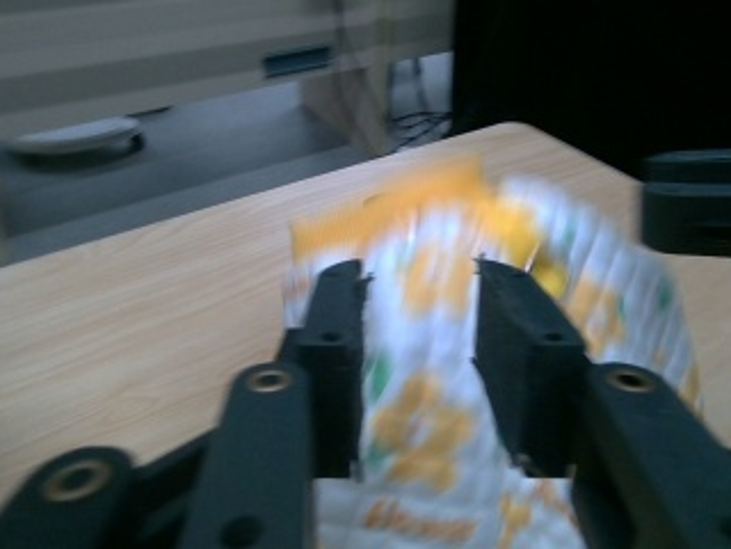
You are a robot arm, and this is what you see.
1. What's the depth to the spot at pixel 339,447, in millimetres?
The depth is 78 mm.
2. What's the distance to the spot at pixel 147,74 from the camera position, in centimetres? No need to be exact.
Estimated at 129 cm.
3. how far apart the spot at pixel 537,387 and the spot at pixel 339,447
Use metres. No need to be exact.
About 0.03 m, straight-line.
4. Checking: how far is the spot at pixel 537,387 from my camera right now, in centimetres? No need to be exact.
The camera is 7 cm from the spot at pixel 537,387.
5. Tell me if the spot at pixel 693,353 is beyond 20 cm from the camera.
Yes.
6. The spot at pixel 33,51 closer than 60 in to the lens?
Yes.
